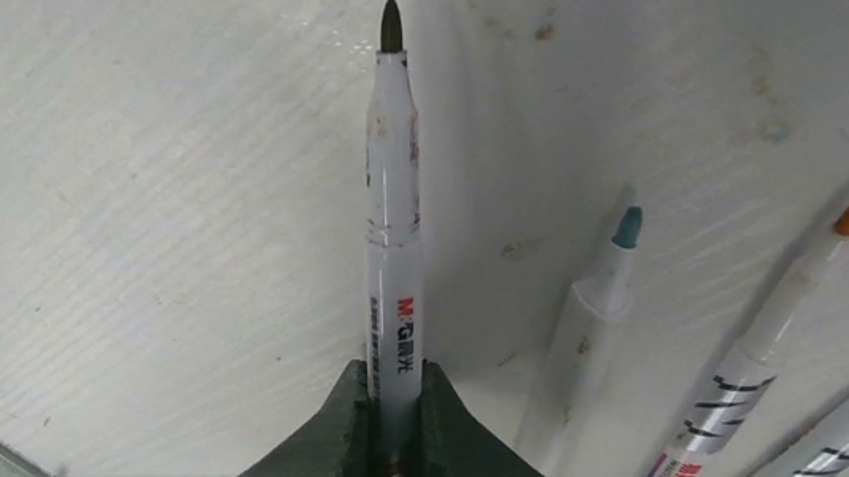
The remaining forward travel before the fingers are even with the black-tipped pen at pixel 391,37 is 1.1 cm.
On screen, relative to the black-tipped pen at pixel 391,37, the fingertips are lower.
